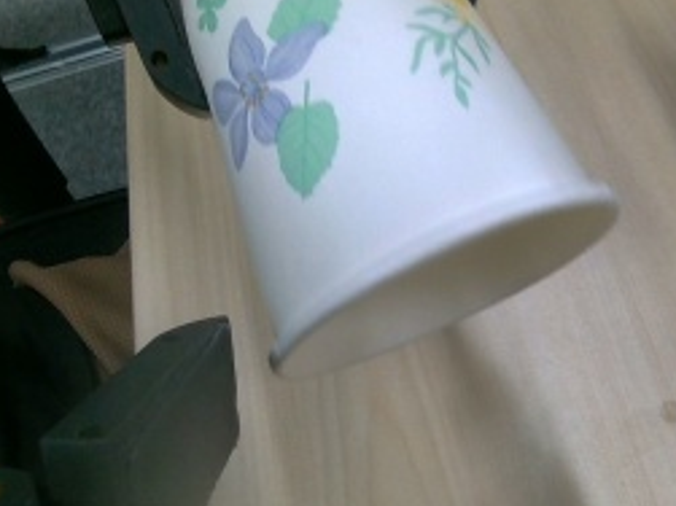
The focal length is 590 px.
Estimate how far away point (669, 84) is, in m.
0.202
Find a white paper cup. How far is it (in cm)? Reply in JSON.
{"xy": [418, 197], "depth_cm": 7.7}
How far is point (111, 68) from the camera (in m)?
1.190
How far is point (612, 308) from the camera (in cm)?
17.3
